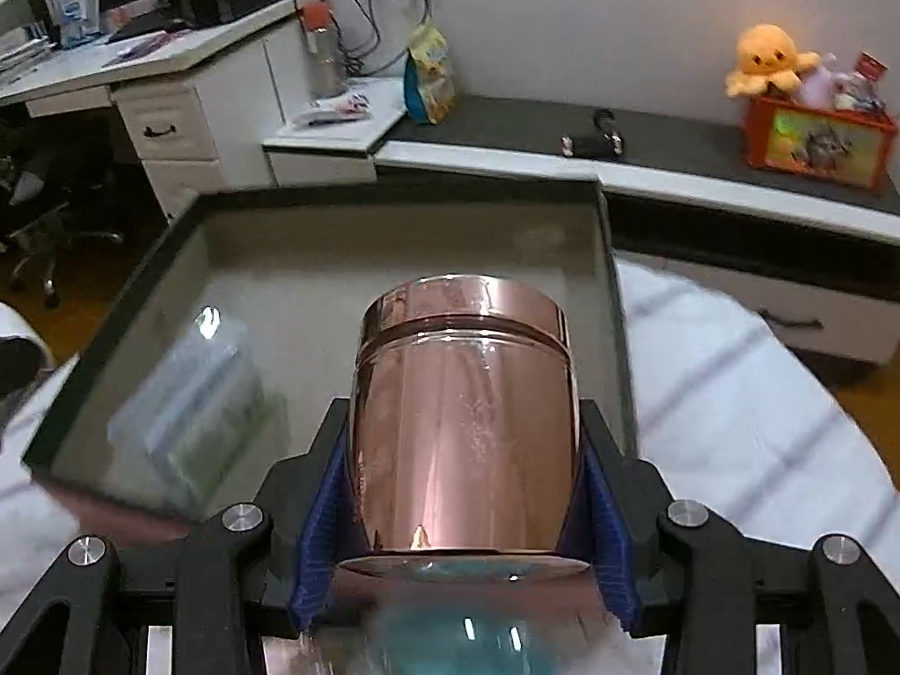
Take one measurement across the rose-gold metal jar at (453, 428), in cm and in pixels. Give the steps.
Real span ≈ 4.0 cm
Endpoints: (352, 428), (577, 428)
Apparent span = 577 - 352 = 225 px
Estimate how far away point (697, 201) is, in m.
0.930
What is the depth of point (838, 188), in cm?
91.8
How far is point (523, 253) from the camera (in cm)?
35.1
